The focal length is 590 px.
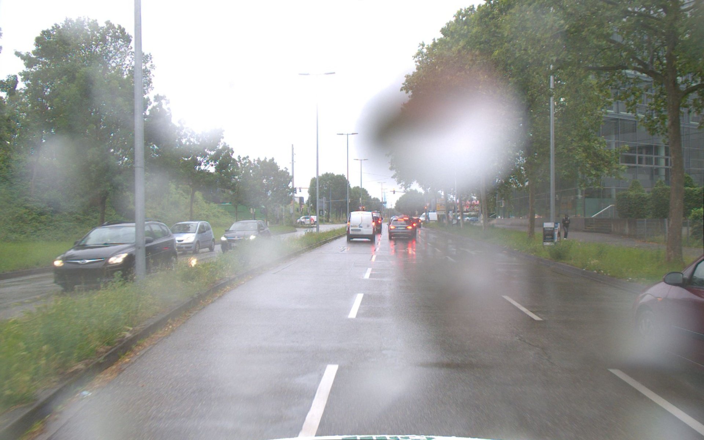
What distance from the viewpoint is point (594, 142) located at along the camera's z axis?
2790cm

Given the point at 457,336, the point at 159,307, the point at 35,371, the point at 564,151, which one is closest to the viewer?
the point at 35,371

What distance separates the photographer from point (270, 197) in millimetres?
76353

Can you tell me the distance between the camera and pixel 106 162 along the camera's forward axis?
98.3 feet

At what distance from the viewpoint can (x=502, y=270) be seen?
17.7 meters

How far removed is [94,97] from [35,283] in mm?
13945

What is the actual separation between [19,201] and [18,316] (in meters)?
32.5

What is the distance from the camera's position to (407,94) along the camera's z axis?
1823 inches

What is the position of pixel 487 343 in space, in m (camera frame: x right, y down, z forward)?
(1.64, 1.53, 7.51)

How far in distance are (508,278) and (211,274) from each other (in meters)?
7.52

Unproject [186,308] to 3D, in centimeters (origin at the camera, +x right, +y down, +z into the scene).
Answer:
(-275, 140, 951)

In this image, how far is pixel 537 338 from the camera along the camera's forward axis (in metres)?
7.72

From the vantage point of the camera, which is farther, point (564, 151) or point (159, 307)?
point (564, 151)

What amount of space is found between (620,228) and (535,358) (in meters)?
39.1

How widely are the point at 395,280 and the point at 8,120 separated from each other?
15.9 m

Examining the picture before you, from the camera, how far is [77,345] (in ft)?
17.5

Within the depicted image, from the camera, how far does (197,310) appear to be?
10.0 metres

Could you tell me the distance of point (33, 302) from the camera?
22.7 ft

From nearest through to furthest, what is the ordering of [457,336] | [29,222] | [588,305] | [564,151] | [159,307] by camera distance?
[457,336], [159,307], [588,305], [564,151], [29,222]

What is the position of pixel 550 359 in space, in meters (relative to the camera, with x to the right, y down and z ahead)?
(2.16, 1.52, 6.64)

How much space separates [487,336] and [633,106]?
13936 millimetres

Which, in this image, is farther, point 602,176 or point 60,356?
point 602,176
